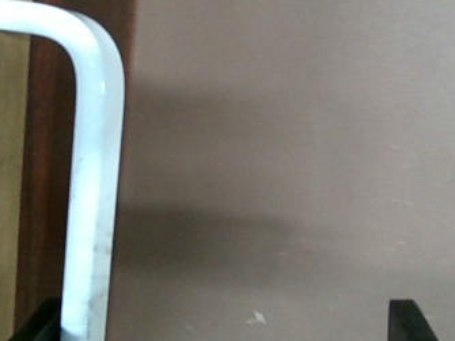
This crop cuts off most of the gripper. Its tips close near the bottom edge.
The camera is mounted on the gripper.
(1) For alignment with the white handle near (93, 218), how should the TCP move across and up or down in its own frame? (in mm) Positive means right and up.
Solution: (-31, 44)
